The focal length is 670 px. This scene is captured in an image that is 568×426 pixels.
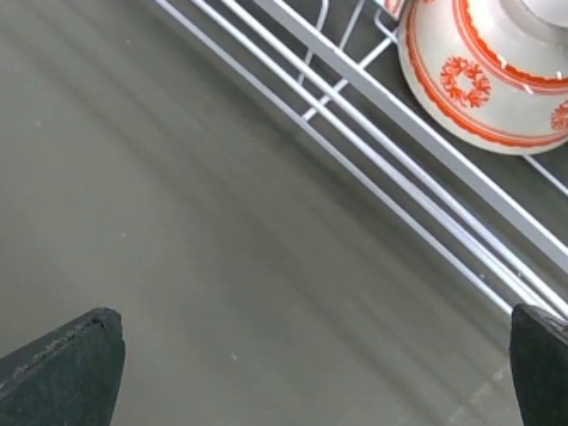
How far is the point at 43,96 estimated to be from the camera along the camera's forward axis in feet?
1.128

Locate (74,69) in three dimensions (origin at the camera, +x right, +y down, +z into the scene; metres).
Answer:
(-0.108, -0.074, 0.351)

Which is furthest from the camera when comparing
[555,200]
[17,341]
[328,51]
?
[555,200]

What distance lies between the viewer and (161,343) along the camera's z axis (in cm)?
31.0

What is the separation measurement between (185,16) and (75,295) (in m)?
0.162

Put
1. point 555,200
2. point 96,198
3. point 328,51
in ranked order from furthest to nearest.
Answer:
point 555,200 → point 96,198 → point 328,51

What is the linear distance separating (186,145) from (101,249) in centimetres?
6.8

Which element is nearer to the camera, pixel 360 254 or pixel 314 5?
pixel 360 254

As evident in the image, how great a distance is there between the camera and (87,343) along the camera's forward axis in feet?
0.421

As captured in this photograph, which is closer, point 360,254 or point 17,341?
point 17,341

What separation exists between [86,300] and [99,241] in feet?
0.097

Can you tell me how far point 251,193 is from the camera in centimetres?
34.1

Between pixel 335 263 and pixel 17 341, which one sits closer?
pixel 17 341

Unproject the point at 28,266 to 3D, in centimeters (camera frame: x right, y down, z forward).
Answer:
(-12.0, 2.5, 31.4)

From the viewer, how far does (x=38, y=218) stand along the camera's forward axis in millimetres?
323

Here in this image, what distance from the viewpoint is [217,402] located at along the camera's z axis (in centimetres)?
30.4

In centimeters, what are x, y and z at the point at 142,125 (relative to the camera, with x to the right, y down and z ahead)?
(-7.2, -4.5, 34.5)

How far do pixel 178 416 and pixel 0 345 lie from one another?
0.282 feet

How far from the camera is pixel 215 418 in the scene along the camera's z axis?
0.991 feet

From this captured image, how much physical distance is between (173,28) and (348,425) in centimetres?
22.7

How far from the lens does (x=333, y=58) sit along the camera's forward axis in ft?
0.828

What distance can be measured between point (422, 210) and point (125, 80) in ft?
0.556

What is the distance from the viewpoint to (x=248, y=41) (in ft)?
1.196
